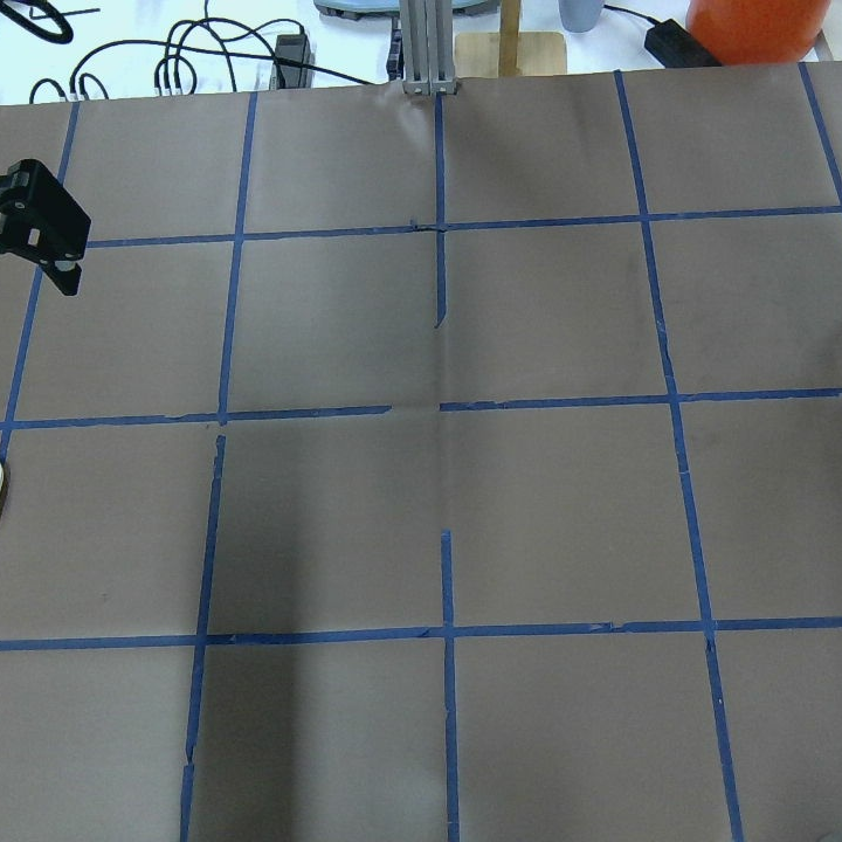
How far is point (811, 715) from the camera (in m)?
0.74
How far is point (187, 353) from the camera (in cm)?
93.3
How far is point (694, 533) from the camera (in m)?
0.81
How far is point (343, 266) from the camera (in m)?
0.97
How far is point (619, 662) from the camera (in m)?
0.77
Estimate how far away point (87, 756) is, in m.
0.76
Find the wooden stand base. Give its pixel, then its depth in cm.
(508, 52), 114.3 cm
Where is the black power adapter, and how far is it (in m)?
(291, 68), 1.179 m
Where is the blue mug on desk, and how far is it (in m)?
(578, 16), 1.191 m
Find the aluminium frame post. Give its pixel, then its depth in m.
(427, 25), 0.968 m
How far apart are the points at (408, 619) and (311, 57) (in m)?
0.85
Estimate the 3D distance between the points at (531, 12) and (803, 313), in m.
0.64
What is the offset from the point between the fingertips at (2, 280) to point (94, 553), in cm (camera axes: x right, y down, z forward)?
-6.6, 22.7, 30.8
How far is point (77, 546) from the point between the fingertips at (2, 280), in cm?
38.9
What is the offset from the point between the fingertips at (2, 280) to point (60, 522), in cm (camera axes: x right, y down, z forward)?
-11.0, 19.7, 32.8
